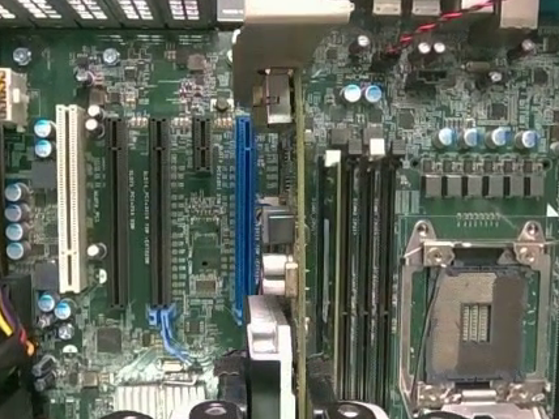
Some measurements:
point (77, 84) depth (from camera) (centimeters) ... 23.1
measured depth of point (421, 4) (centimeters) ... 23.6
range to point (307, 387) (centimeters) ... 12.9
distance from point (453, 265) to point (449, 397) (centimeters) ... 6.6
point (410, 208) distance from viewpoint (centimeters) ... 25.6
